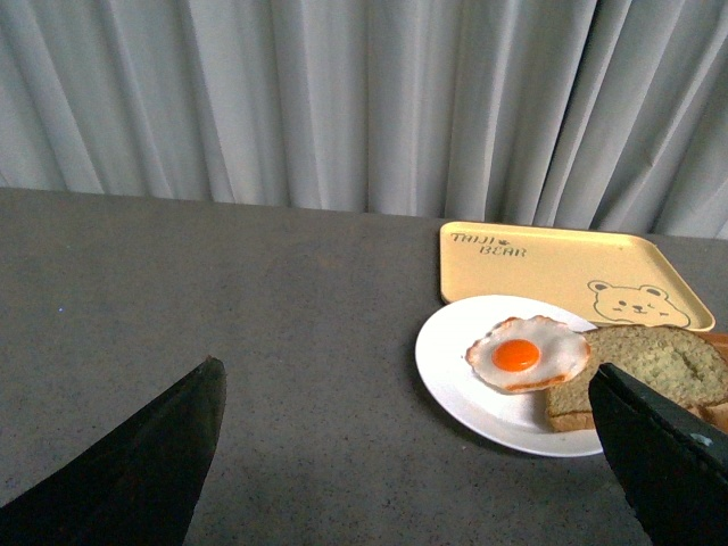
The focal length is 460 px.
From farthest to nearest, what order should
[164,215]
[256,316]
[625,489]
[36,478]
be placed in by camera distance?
[164,215], [256,316], [36,478], [625,489]

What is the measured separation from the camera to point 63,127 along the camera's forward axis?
0.723m

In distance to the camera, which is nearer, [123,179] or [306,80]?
[306,80]

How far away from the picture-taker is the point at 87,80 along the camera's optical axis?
0.687 metres

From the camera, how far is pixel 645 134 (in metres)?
0.634

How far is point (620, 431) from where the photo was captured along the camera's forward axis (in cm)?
8.9

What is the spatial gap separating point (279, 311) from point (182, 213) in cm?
34.9

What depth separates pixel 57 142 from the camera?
0.738 meters

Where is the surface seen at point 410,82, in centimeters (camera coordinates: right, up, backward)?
(6.5, 27.4, -62.8)

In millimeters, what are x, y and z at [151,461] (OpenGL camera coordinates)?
(-34, -29, -72)

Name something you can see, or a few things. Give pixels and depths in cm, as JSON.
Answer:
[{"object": "plate", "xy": [456, 364], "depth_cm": 44.1}]

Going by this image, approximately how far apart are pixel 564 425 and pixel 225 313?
364 mm

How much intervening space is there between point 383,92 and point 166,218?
40.3 cm

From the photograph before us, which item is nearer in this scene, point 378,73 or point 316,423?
point 316,423

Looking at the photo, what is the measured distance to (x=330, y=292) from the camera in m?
0.555

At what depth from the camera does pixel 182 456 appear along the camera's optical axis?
0.267 feet

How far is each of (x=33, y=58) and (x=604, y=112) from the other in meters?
0.818

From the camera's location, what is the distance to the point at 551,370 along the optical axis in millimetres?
385
